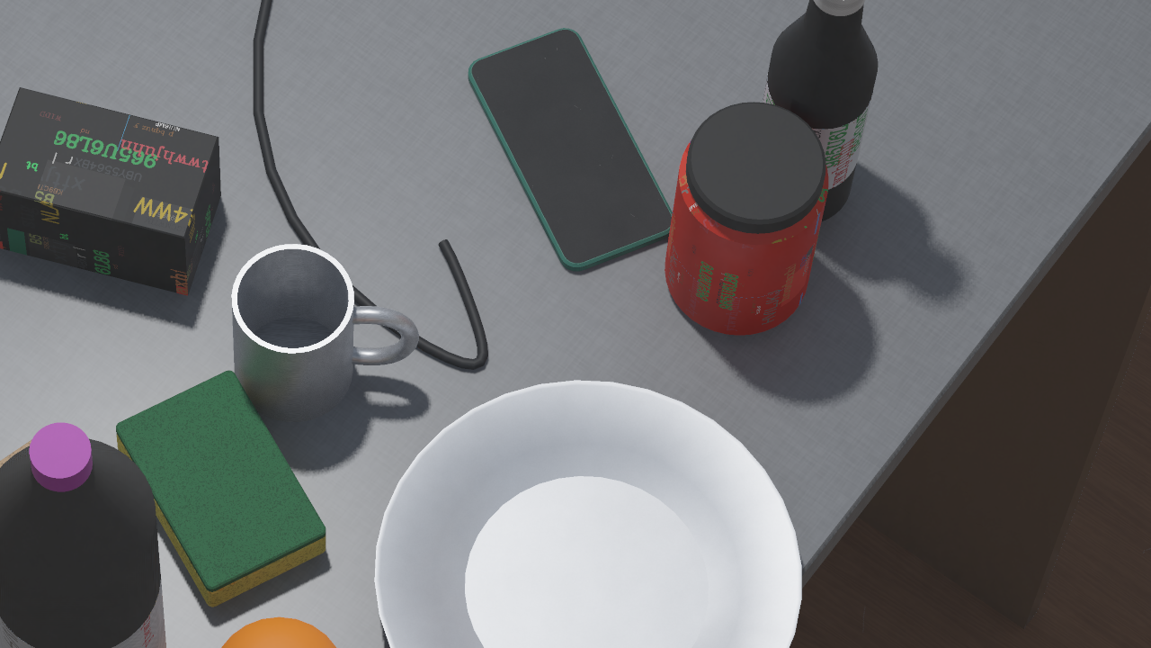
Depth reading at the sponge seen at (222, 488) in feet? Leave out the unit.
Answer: 8.1
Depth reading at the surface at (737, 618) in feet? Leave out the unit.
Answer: 8.1
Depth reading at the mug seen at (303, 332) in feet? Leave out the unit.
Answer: 8.4
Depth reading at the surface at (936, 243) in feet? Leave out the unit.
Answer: 8.5
